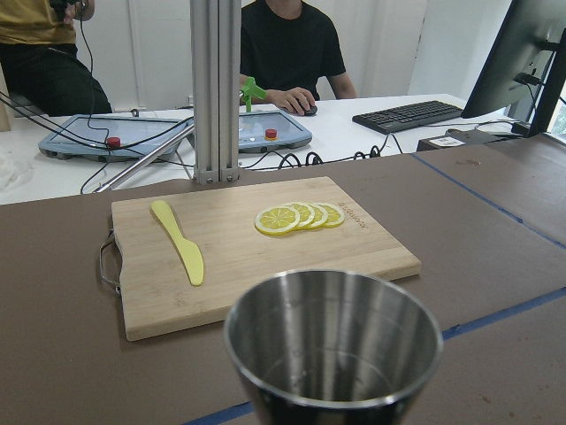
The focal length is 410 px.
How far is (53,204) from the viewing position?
0.56 metres

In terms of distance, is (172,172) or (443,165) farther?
(172,172)

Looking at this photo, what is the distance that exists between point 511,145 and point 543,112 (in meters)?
0.23

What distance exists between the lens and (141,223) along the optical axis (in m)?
0.51

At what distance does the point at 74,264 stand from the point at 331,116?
1013 mm

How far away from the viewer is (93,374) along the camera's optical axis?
344 mm

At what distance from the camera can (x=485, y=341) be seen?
1.340ft

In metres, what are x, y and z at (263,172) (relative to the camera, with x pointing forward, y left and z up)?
(0.683, 0.034, 0.071)

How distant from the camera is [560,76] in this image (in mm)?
999

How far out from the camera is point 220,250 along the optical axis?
1.562ft

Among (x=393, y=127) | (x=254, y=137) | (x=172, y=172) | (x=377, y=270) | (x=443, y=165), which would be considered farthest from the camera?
(x=393, y=127)

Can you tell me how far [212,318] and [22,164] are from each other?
702 millimetres

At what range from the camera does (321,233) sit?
520 mm

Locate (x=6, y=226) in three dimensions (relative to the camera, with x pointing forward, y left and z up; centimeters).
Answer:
(51.3, 34.6, -1.4)

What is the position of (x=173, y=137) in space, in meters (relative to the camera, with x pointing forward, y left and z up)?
(0.936, 0.249, 0.175)

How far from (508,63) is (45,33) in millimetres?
1367

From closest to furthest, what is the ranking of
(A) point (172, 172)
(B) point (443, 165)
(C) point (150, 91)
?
(B) point (443, 165) < (A) point (172, 172) < (C) point (150, 91)

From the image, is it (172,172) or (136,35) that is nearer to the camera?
(172,172)

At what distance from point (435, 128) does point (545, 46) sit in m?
0.36

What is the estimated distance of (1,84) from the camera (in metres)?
1.03

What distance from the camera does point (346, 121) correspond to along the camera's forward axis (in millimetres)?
1288

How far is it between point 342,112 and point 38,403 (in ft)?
4.04
